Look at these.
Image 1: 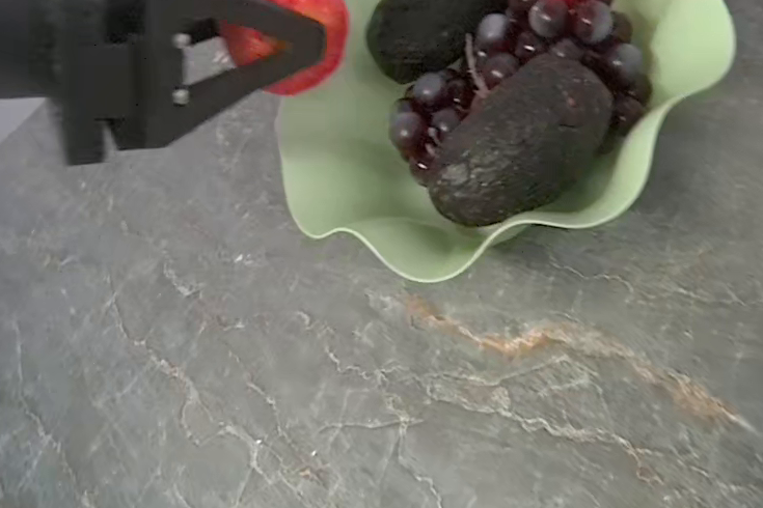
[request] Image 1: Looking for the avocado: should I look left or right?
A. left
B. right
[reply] B
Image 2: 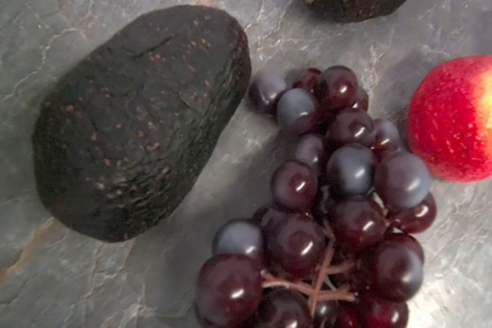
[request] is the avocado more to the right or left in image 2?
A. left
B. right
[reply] A
